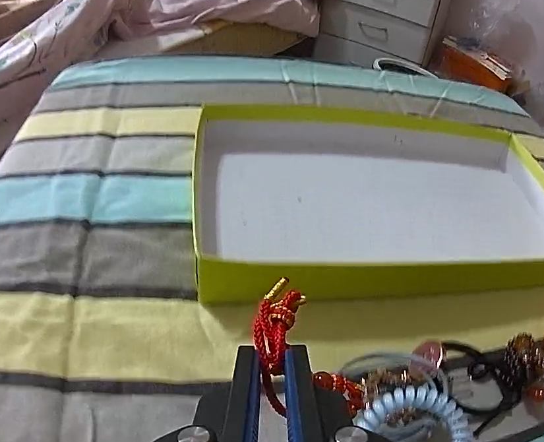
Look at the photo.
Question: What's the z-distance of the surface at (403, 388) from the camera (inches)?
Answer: 6.2

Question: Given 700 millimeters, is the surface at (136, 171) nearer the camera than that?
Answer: Yes

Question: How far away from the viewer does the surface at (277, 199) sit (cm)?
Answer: 26.3

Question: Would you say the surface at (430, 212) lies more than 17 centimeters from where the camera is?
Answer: Yes

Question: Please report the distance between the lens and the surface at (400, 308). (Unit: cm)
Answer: 21.2

